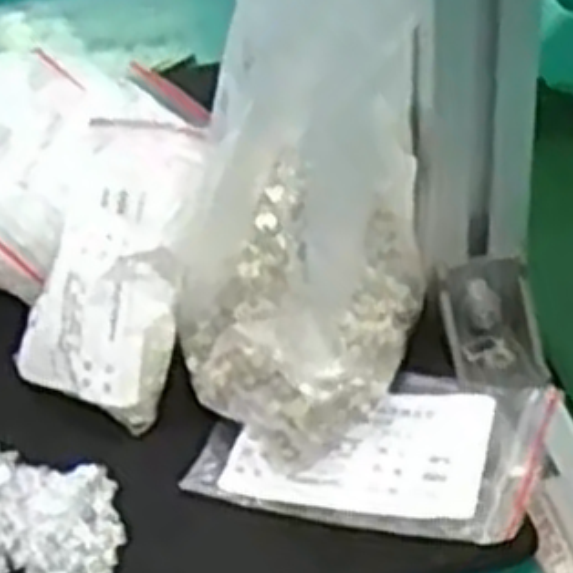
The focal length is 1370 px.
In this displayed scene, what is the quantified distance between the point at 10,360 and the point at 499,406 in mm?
191

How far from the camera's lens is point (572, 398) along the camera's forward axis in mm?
511

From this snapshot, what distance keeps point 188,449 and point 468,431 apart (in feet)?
0.331

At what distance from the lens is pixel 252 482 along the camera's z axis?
486mm

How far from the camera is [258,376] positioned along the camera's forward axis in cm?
50.1

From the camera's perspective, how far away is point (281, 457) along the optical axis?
0.483m

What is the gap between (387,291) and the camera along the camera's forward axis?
52.4 cm

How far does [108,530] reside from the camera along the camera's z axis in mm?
471

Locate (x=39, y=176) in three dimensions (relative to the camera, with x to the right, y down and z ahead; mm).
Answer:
(-100, -45, 559)

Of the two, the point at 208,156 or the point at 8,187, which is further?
the point at 8,187

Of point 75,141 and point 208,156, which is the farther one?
point 75,141

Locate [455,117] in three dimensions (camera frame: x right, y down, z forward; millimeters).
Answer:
(62, -62, 495)

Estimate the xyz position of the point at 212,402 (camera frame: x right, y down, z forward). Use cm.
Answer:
(-2.7, 4.2, 50.2)

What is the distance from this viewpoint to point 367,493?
0.477 m

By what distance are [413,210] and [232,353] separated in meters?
0.087

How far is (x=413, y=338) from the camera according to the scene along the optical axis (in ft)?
1.738

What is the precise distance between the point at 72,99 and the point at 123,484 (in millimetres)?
179

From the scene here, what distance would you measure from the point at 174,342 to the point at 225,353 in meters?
0.022

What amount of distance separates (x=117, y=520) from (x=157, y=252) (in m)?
0.100

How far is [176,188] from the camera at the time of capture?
496mm

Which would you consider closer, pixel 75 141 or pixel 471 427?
pixel 471 427
